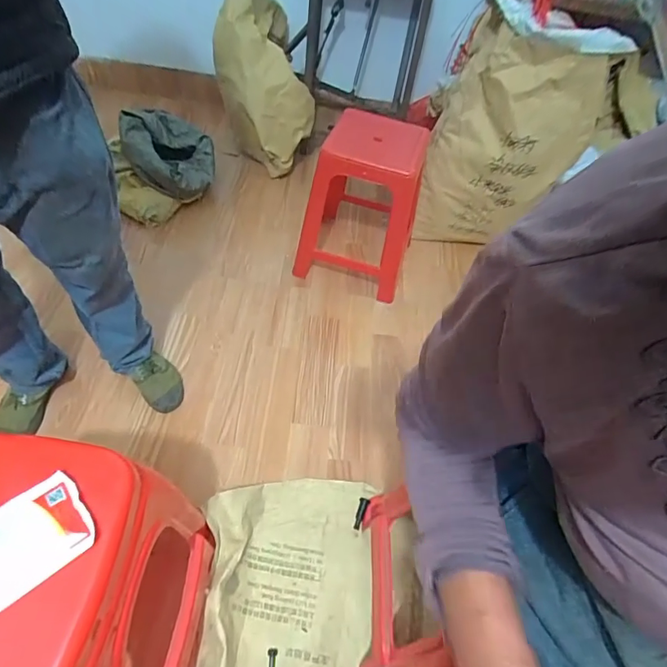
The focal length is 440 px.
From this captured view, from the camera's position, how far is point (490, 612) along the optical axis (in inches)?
11.75

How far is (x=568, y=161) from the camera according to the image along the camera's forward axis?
1.423 meters

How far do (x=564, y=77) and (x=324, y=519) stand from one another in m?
1.335

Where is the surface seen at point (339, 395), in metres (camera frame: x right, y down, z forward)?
(0.016, 0.170, 1.224)

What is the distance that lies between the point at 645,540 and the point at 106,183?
739 mm

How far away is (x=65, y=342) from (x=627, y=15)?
83.76 inches

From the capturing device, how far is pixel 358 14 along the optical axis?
2.084 metres

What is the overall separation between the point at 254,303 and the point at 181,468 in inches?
22.40

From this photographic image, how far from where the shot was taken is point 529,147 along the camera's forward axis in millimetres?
1370

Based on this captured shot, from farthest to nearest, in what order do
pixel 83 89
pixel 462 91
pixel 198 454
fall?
pixel 462 91 > pixel 198 454 > pixel 83 89

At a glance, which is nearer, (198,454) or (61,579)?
(61,579)

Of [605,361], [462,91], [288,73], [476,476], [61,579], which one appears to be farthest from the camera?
[288,73]

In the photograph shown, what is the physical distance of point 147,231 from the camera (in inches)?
60.79

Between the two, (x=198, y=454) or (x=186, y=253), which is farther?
(x=186, y=253)

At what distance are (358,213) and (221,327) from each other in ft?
2.489

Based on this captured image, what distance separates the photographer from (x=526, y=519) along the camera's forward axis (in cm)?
41.6

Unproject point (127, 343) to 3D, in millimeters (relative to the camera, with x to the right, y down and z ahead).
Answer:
(-485, 23, 1047)

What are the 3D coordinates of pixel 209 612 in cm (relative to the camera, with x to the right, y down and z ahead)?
(-23.3, 52.2, 83.2)

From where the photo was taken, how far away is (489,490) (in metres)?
0.354

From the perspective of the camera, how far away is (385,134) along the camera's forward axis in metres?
1.282

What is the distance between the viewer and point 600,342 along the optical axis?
176mm

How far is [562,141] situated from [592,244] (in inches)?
56.61

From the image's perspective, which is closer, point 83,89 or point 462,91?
point 83,89
